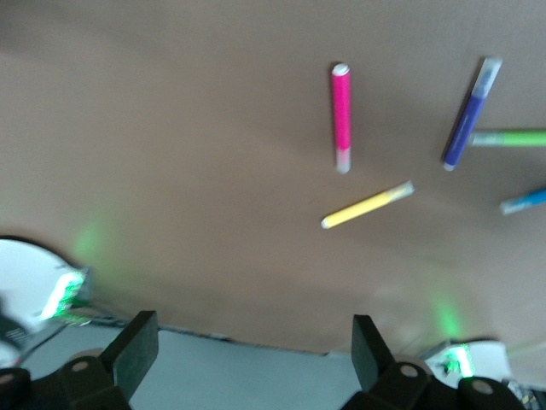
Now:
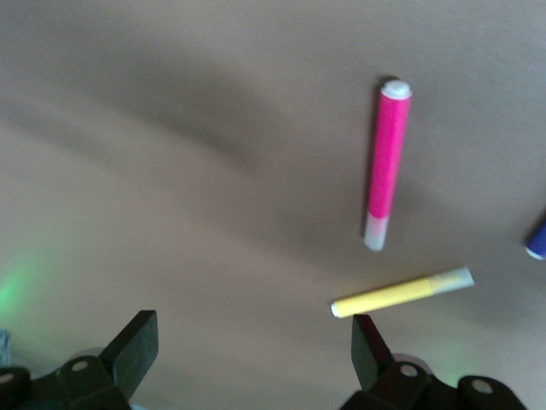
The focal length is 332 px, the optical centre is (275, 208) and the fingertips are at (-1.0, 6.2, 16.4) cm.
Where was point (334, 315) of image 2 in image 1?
[325, 228]
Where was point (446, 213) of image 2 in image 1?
[387, 143]
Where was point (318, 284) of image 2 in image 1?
[311, 204]
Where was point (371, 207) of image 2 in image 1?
[338, 144]
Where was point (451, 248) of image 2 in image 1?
[396, 167]
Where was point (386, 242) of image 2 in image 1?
[352, 165]
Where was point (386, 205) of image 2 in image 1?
[347, 140]
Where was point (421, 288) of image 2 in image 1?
[381, 199]
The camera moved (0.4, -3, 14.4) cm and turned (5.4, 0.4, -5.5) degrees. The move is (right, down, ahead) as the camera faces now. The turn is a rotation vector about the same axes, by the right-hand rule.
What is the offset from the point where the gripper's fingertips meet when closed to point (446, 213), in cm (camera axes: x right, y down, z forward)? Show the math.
Same point in image 1: (387, 143)
Lens distortion: small
Without the rotation = (387, 143) rotated by (-5.4, -0.4, 5.5) degrees = (387, 186)
Shift in x = 387 - 446 = -59 px
Pixels from centre = 387 - 275 = 112 px
Depth = (focal length × move right - pixels from centre × move ahead) / shift = (332 × 0.4 - 112 × 14.4) / (-59) = (132.8 - 1612.8) / (-59) = -1480 / (-59) = 25.1 cm
Right of the camera ≈ 13.1 cm
Down from the camera ≈ 0.4 cm
From the fingertips = (right, down, depth) - fingertips = (13.1, 0.4, 25.1) - (-1.0, 6.2, 16.4) = (14.1, -5.8, 8.7) cm
Between the fingers? no
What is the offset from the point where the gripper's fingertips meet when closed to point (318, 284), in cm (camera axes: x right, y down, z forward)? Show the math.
Same point in image 1: (311, 204)
Lens distortion: small
Without the rotation = (311, 204) rotated by (-5.4, -0.4, 5.5) degrees = (308, 239)
Shift in y = 239 - 284 = -45 px
Pixels from centre = 239 - 208 = 31 px
Depth = (focal length × move down - pixels from centre × move ahead) / shift = (332 × (-3) - 31 × 14.4) / (-45) = (-996 - 446.4) / (-45) = -1442.4 / (-45) = 32.1 cm
Right of the camera = (x - centre x) × depth / focal length = (318 - 275) × 32.1 / 332 = 4.2 cm
Down from the camera = (y - centre y) × depth / focal length = (284 - 208) × 32.1 / 332 = 7.3 cm
From the fingertips = (right, down, depth) - fingertips = (4.2, 7.3, 32.1) - (-1.0, 6.2, 16.4) = (5.2, 1.1, 15.7) cm
Between the fingers? no
